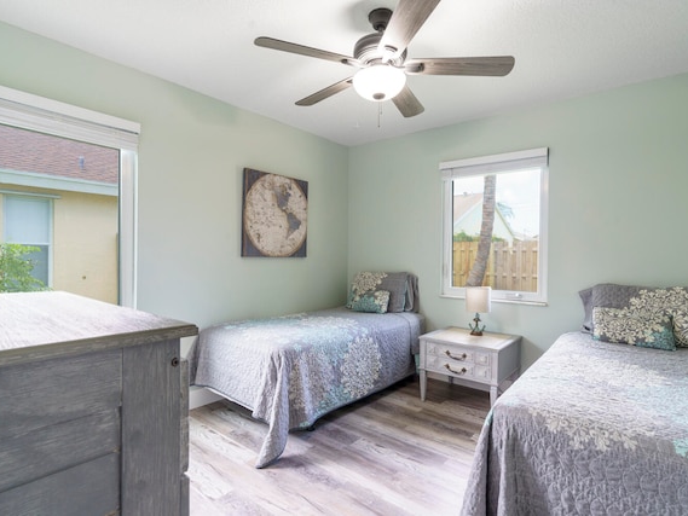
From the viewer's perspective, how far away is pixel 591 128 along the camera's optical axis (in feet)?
9.45

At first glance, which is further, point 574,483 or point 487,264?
point 487,264

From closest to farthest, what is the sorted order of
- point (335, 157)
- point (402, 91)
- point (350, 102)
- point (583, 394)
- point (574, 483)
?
point (574, 483)
point (583, 394)
point (402, 91)
point (350, 102)
point (335, 157)

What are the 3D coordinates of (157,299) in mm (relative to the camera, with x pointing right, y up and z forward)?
(-1333, -294, 2662)

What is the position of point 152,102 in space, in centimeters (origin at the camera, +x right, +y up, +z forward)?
(-135, 110, 262)

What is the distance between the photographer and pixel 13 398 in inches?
17.5

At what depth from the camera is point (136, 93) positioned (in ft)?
8.33

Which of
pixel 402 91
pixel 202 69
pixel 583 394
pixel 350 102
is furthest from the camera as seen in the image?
pixel 350 102

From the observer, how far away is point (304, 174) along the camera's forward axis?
3769 mm

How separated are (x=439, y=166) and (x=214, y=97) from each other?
2.08 m

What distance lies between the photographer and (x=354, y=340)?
9.30 ft

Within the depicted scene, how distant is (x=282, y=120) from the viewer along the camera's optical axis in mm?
3465

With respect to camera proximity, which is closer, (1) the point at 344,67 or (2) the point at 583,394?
(2) the point at 583,394

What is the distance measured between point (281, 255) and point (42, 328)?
297 cm

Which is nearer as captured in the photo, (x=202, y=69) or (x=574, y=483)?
(x=574, y=483)

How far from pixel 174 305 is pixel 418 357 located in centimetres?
216

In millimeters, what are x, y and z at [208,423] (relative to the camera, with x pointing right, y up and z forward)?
(-951, -1164, 2618)

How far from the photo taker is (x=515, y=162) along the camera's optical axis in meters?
3.21

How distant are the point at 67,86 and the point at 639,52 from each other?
3.47 m

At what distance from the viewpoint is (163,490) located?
58 centimetres

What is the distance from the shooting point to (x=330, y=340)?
2657 mm

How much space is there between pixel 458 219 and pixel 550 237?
81 centimetres

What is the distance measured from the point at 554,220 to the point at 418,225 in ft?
3.87
